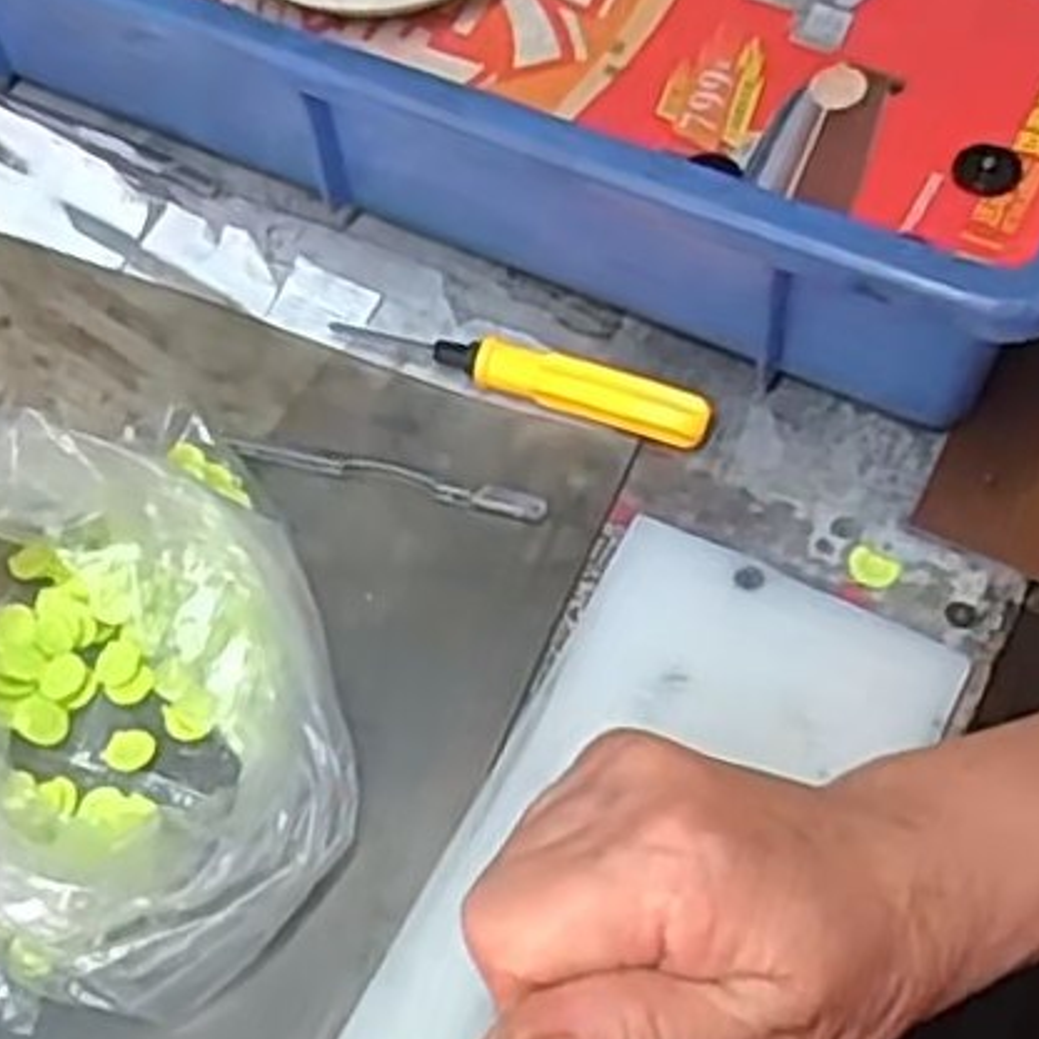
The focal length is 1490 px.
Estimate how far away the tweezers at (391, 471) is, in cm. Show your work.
Edges: (218, 442), (550, 513)
Physical size parallel to the image plane ≈ 9.8 cm
Size in pixels = √((550 − 218)² + (513 − 442)²) = 340 px
Depth = focal length × physical size ÷ size in pixels = 1490 × 9.8 ÷ 340 = 42.9 cm
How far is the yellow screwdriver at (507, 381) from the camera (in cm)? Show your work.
Edges: (350, 328), (709, 437)
Physical size parallel to the image plane ≈ 11.1 cm
Size in pixels = √((709 − 350)² + (437 − 328)²) = 375 px
Depth = focal length × physical size ÷ size in pixels = 1490 × 11.1 ÷ 375 = 44.1 cm
